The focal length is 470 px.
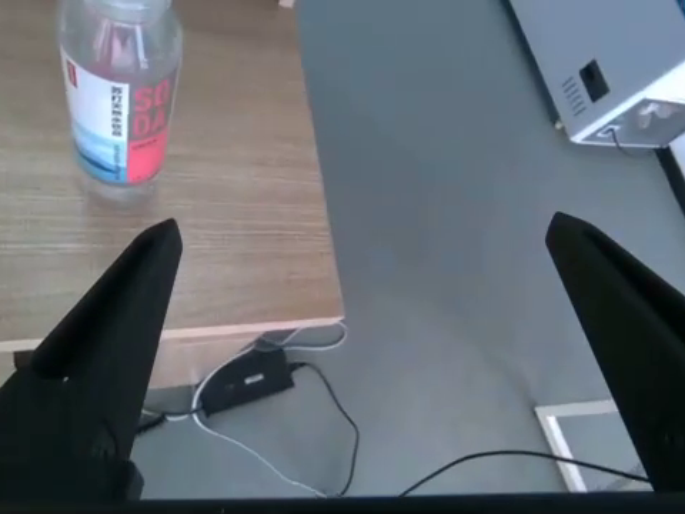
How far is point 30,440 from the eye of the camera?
63mm

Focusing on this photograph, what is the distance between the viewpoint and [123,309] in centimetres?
8.7

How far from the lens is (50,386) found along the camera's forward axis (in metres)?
0.070

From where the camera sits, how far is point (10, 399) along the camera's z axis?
6.8cm

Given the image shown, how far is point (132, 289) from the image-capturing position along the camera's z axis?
3.59 inches

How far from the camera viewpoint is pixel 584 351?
153.1 cm

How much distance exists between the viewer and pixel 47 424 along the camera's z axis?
0.215ft
